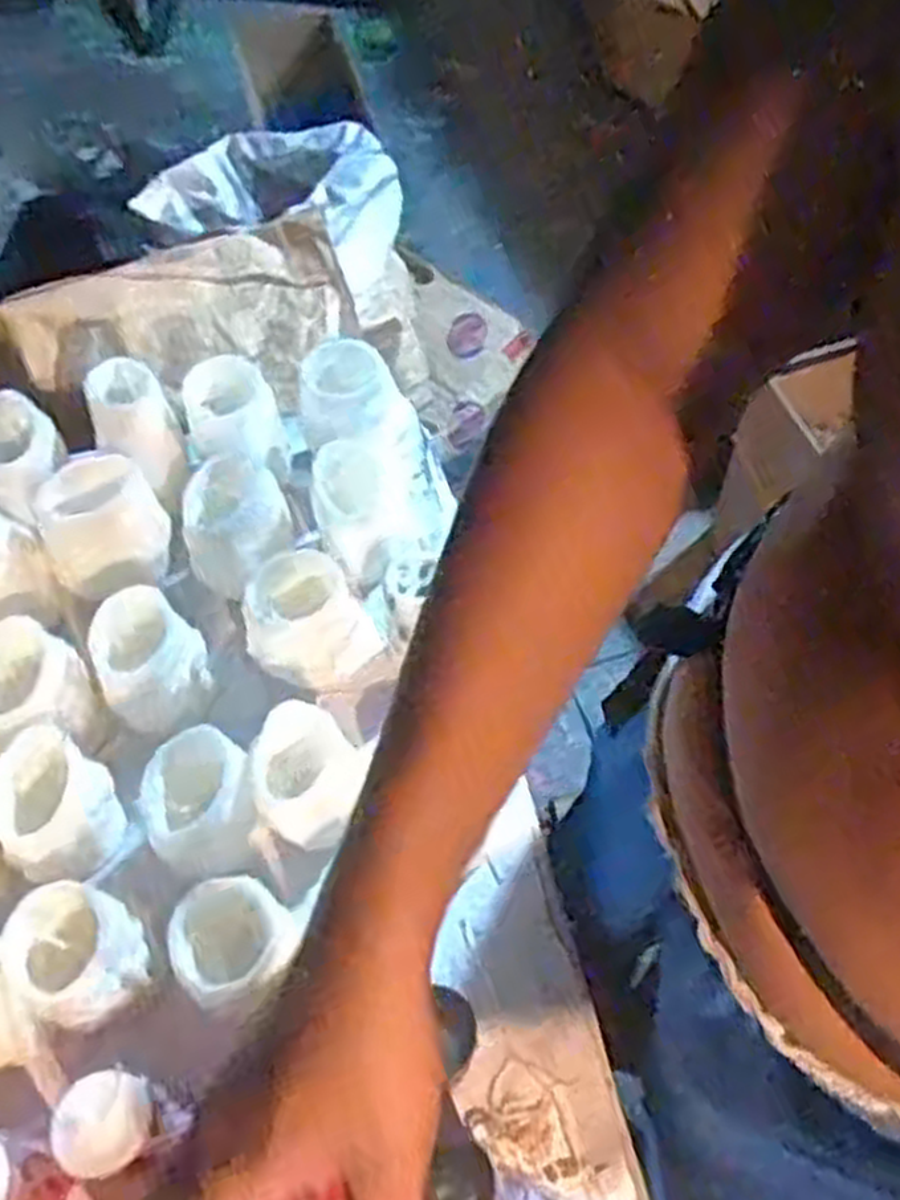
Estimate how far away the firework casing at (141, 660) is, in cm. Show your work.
Endpoints: (148, 586), (148, 735)
True size ≈ 10.2 cm
Size in the image = 735 - 586 = 149 px
Focal length ≈ 1050 px
Distance from the camera = focal length × true size / size in the image = 1050 × 10.2 / 149 = 71.9 cm
